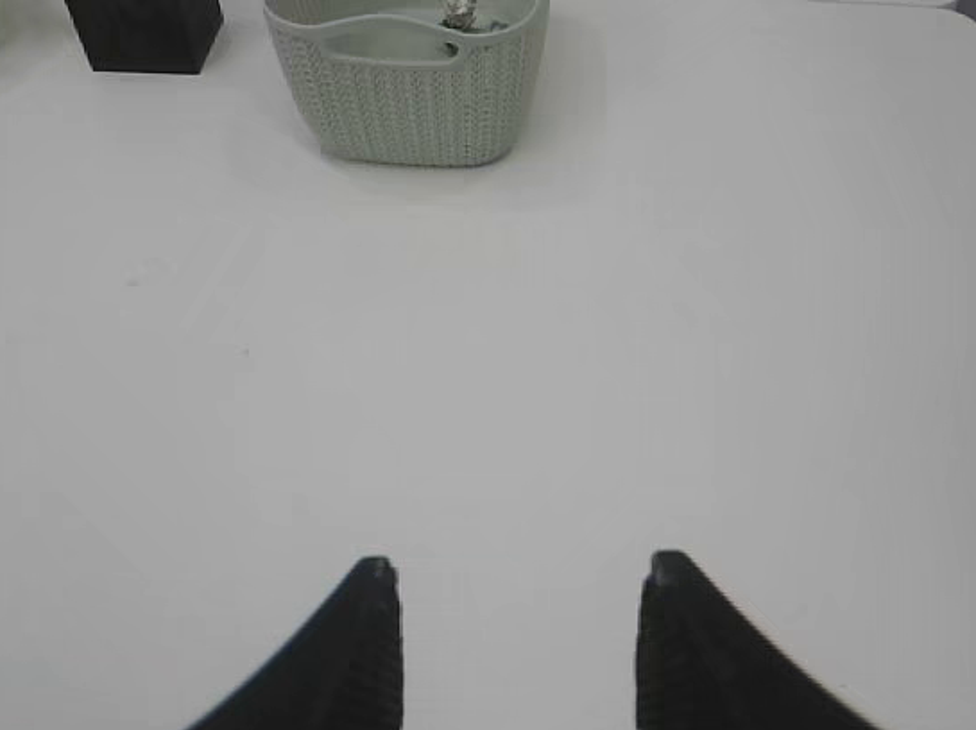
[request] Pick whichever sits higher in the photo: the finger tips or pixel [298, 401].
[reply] Pixel [298, 401].
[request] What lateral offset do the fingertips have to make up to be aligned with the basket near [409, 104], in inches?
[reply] Left: 2.0in.
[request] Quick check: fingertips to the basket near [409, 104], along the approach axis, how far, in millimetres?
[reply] Around 407mm.
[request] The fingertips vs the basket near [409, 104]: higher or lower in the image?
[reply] Lower.
